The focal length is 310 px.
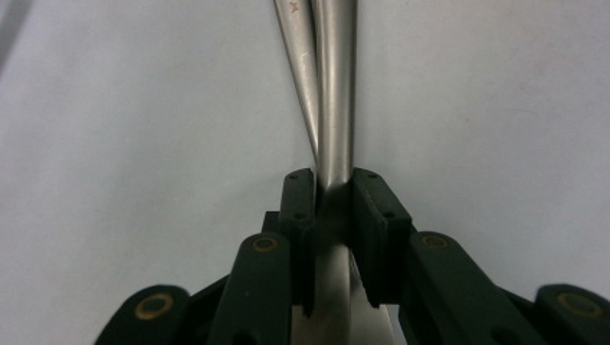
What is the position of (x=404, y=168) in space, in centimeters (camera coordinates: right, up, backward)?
(3.5, 0.1, -10.9)

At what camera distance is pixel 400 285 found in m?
0.071

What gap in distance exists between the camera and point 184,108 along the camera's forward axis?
0.111 metres

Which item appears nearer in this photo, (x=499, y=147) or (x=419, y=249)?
(x=419, y=249)

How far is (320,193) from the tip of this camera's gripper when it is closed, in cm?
2.6

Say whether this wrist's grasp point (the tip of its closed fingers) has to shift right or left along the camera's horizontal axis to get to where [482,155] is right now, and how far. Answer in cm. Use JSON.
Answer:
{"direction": "right", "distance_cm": 5.2}

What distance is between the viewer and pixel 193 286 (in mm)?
116

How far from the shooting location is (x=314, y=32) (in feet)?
0.294

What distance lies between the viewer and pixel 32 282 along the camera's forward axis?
11.9cm

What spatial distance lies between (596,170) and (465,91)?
0.171 ft

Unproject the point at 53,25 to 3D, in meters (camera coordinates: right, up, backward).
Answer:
(-0.090, 0.053, -0.112)

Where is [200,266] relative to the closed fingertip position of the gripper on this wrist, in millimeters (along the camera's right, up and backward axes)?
(-48, -27, -2)

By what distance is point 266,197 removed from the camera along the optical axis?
0.368 ft

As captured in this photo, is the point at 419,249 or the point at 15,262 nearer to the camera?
the point at 419,249

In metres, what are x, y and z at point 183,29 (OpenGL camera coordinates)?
(-0.043, 0.051, -0.110)

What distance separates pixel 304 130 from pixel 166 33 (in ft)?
0.196

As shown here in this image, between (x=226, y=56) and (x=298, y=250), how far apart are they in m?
0.075

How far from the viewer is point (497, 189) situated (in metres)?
0.108

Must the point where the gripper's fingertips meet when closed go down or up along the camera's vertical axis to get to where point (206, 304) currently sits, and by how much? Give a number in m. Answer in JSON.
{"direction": "down", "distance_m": 0.018}

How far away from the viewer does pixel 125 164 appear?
0.114 metres

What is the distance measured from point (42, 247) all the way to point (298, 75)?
0.382ft

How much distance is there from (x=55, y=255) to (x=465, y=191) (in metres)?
0.153

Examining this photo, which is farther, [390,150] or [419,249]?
[390,150]

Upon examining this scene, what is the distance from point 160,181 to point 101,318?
5.8 cm

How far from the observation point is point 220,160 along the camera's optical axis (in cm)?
11.2
